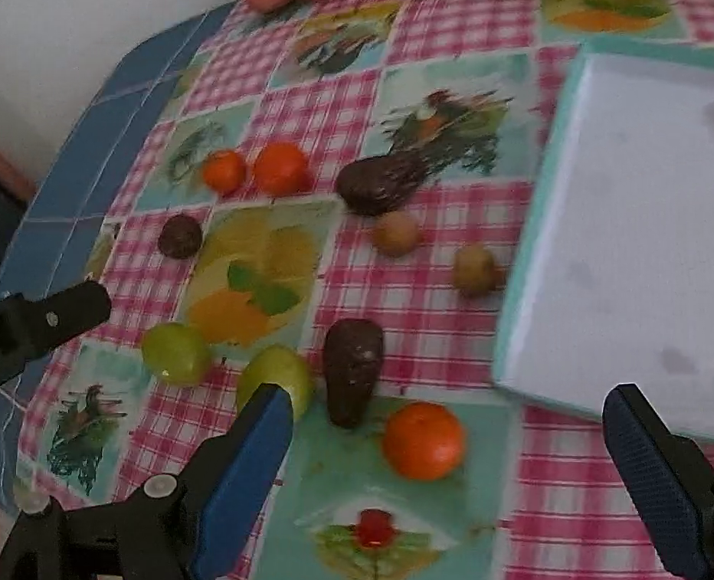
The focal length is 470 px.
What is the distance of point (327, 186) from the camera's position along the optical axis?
32.0 centimetres

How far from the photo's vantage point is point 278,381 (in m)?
0.230

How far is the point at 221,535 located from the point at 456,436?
0.137 m

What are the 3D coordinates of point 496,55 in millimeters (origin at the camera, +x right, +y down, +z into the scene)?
(98, -174, 306)

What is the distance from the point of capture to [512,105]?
0.284 meters

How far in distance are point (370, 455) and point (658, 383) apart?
0.142m

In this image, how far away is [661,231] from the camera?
0.203 meters

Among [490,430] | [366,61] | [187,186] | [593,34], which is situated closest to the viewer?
[490,430]

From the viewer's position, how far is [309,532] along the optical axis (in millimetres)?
213

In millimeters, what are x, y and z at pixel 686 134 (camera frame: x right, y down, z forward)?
(192, -93, 217)

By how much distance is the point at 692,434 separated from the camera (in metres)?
0.158

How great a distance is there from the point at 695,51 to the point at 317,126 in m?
0.282

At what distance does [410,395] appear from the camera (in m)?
0.230

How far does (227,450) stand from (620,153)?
25.4cm

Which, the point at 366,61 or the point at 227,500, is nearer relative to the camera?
the point at 227,500

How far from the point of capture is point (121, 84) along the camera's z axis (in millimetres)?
626

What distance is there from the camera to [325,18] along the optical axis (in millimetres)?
434

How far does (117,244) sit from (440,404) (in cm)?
34.3

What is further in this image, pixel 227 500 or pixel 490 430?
pixel 490 430

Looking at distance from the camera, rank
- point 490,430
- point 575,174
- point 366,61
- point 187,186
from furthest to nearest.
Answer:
point 187,186 > point 366,61 > point 575,174 > point 490,430

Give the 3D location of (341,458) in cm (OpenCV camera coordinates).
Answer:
(-1.0, 8.5, 22.8)

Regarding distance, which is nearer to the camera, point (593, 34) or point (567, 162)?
point (567, 162)

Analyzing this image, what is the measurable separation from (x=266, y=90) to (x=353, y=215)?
7.71 inches
